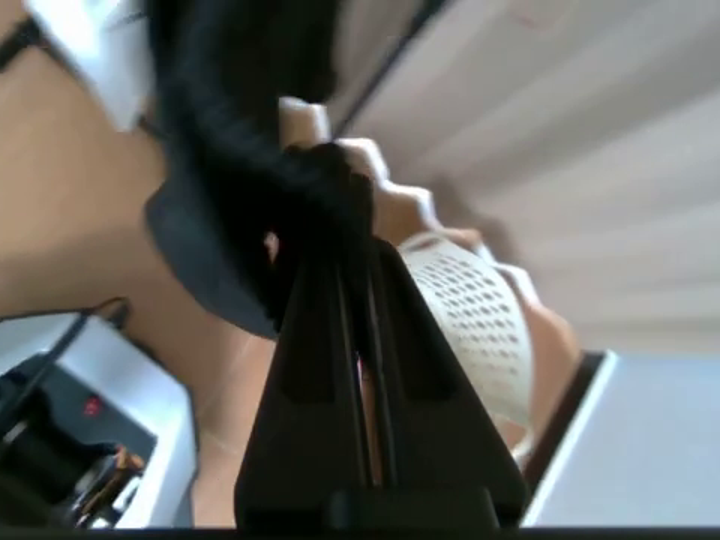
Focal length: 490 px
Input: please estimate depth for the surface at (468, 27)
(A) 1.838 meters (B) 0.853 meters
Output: B
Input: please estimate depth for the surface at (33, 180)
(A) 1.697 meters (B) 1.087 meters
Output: B
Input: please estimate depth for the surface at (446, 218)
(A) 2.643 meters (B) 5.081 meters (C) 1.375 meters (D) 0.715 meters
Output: C
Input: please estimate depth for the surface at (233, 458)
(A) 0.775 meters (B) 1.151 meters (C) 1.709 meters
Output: B
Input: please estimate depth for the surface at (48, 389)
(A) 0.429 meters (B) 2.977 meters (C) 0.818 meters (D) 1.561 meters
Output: C
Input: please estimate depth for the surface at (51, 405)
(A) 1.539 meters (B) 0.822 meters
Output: B
